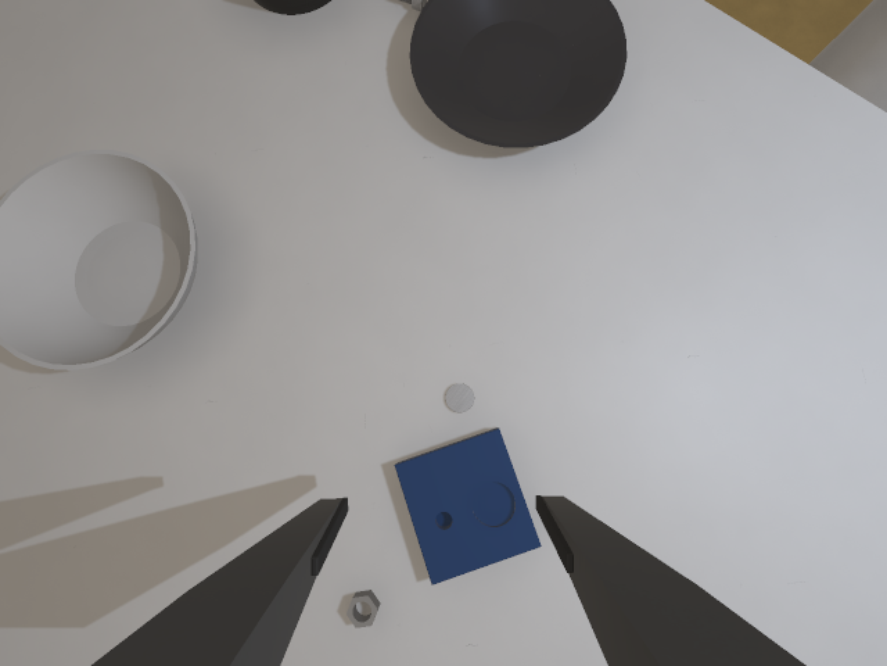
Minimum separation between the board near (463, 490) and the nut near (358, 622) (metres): 0.034
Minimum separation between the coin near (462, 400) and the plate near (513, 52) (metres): 0.151
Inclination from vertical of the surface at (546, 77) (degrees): 90
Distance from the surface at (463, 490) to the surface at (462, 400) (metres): 0.053
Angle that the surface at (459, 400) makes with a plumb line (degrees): 90
